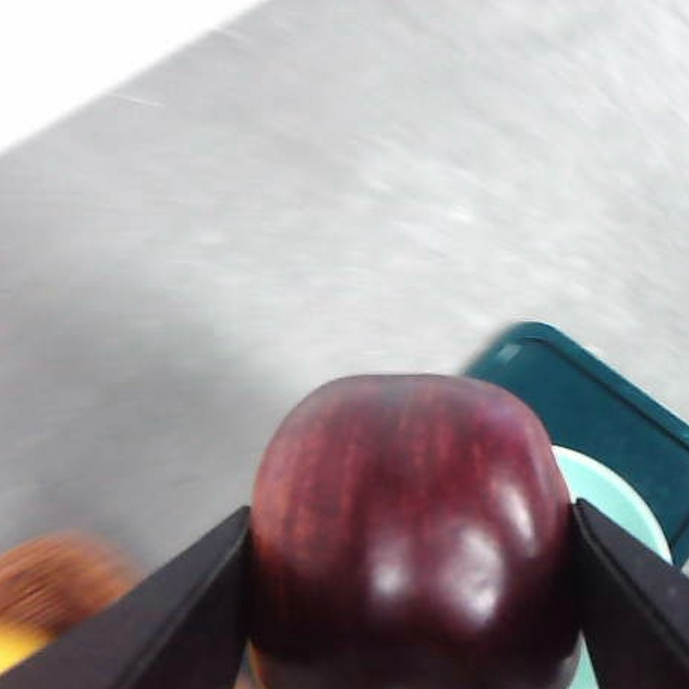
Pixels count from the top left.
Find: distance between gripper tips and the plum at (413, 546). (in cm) 2.8 cm
